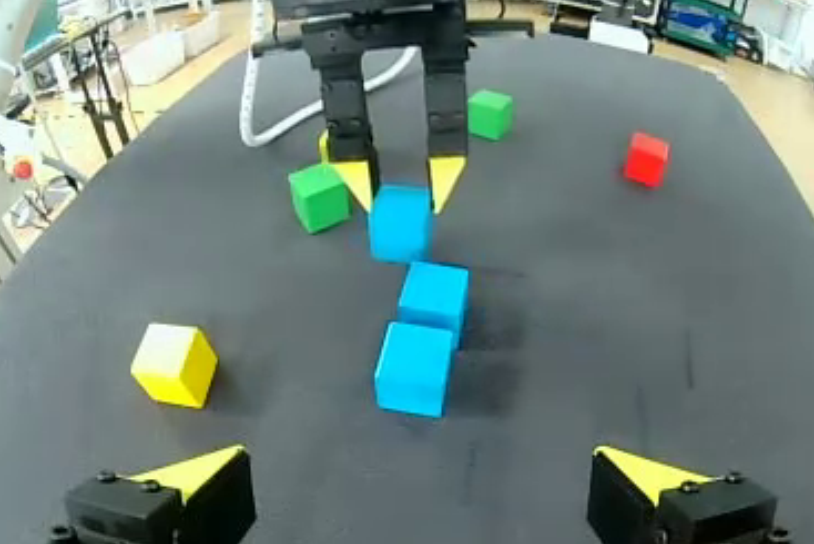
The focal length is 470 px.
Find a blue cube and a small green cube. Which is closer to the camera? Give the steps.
Blue cube: at (415, 360), depth ≈ 20.0 cm
Small green cube: at (318, 189), depth ≈ 27.9 cm
Comparison: 20.0 < 27.9
Closer: blue cube
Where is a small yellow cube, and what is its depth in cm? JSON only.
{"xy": [174, 363], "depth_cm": 19.1}
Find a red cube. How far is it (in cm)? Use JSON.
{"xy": [648, 156], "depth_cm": 32.9}
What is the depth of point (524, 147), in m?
0.374
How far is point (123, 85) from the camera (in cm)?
222.5
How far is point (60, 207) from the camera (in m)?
1.491
